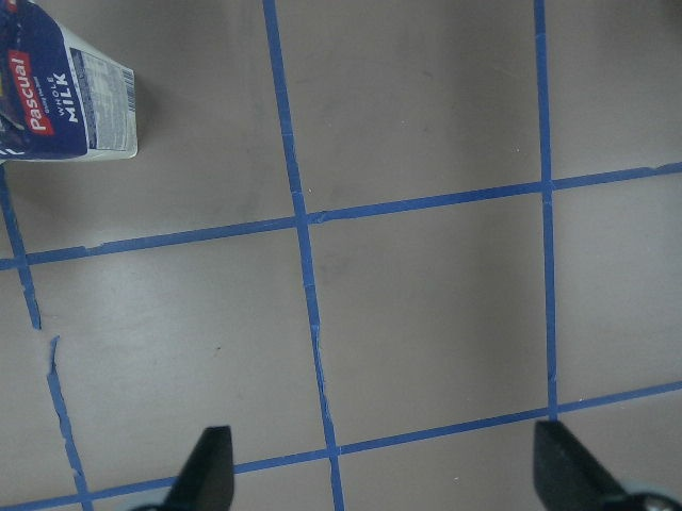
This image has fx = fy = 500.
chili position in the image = chili not found
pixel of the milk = (71, 103)
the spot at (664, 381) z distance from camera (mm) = 541
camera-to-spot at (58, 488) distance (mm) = 478
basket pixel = not in this picture
